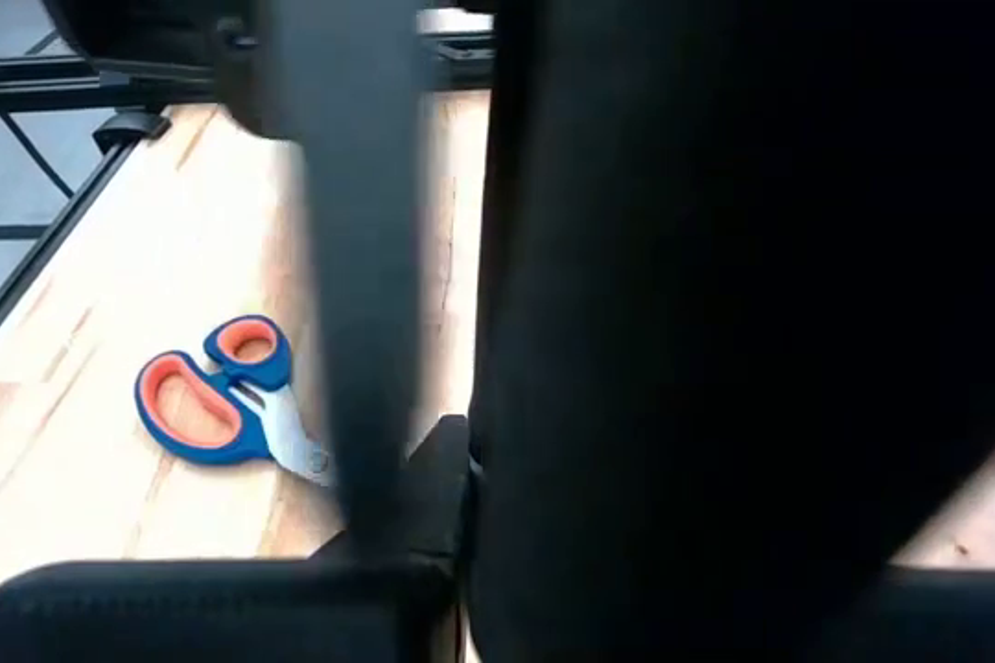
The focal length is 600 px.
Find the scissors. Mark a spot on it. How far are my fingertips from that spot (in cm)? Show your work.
Where the fingertips would meet: pixel (498, 435), depth ≈ 10.9 cm
Scissors: pixel (244, 395), depth ≈ 28.9 cm
Ahead = object depth - fingertip depth = 28.9 - 10.9 = 18.0 cm
Right of the fingertips ≈ -10.6 cm
Down from the fingertips ≈ 1.1 cm
Total distance = √(ahead² + right² + down²) = √(18.0² + (-10.6)² + 1.1²) = 20.9 cm
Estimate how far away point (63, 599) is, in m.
0.035
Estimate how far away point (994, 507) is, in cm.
23.2
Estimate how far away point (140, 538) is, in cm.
24.9
